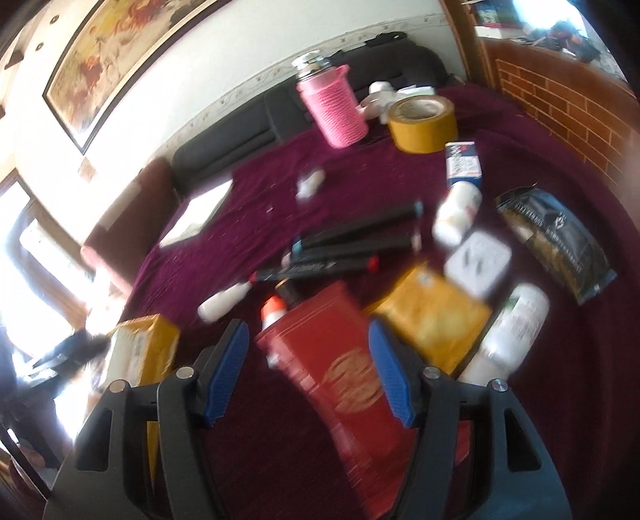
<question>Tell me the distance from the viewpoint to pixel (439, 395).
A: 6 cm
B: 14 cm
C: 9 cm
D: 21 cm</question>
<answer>A</answer>
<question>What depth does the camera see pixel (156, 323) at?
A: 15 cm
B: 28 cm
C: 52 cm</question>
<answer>B</answer>
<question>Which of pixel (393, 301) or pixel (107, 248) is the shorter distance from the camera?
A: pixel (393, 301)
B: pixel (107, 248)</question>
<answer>A</answer>
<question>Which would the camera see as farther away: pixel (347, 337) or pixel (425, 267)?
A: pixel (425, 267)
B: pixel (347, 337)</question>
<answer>A</answer>
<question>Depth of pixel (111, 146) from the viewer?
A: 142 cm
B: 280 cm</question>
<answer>A</answer>
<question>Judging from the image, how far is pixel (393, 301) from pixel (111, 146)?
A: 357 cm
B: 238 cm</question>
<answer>B</answer>
